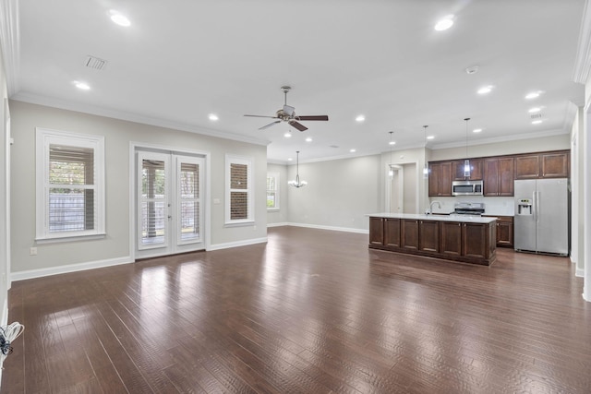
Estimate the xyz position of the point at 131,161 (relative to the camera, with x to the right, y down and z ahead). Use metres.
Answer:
(-3.25, -0.71, 5.48)

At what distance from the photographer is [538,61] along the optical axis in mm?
3305

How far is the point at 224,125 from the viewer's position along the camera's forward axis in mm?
6344

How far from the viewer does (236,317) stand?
3004 mm

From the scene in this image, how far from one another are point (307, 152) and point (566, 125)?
22.7 feet

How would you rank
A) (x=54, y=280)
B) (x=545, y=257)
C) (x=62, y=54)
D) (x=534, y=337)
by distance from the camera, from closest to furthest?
(x=534, y=337) < (x=62, y=54) < (x=54, y=280) < (x=545, y=257)

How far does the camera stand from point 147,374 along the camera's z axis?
2064mm

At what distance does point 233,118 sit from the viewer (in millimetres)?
5750

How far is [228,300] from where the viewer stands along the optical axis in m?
3.51

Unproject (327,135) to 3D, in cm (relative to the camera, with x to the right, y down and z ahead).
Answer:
(84, -162, 727)

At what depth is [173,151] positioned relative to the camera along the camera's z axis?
6.13 metres

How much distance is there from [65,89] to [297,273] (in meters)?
4.63

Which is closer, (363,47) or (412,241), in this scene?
(363,47)

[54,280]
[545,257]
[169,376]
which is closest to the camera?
[169,376]

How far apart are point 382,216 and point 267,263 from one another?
3.08 meters

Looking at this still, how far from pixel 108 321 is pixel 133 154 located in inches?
142

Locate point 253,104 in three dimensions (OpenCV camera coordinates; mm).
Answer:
(-738, -1623, 4867)

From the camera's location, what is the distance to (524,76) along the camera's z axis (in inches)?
146

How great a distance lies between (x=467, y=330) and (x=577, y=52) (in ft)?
10.7

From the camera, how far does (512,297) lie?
3.60 m

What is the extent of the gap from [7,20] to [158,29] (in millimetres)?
1192

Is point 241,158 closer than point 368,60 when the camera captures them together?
No
